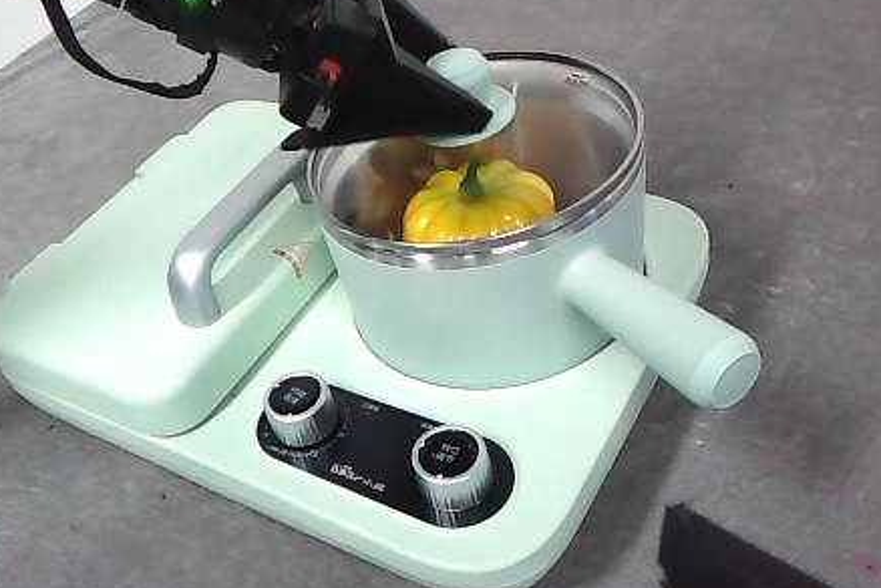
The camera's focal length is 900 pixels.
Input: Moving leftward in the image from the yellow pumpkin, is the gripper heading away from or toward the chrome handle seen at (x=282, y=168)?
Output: Toward
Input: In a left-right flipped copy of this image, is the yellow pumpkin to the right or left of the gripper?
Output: Left
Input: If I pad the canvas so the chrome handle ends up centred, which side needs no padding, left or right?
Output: Right
